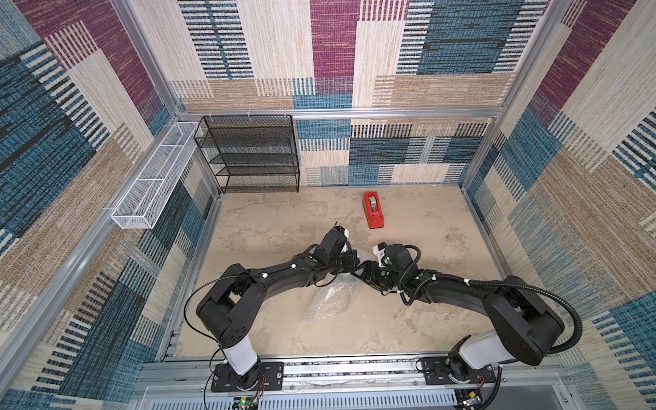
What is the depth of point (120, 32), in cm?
71.1
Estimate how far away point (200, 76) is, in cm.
85.5
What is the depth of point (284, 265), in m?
0.596
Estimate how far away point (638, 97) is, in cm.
54.8
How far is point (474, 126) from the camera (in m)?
1.036
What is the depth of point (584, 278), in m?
0.680
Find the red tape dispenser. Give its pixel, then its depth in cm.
(370, 201), 108.0 cm
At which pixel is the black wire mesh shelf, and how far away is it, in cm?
(249, 154), 112.1 cm
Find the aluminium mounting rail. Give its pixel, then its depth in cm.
(398, 377), 75.1 cm
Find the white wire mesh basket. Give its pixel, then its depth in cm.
(143, 203), 72.2 cm
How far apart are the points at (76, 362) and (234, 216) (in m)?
0.656
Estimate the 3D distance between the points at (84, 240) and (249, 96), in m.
0.640
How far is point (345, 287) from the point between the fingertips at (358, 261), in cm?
9.9
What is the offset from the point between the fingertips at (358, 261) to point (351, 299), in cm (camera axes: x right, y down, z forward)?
-3.0, 12.0, -3.3
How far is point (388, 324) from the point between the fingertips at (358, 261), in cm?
22.1
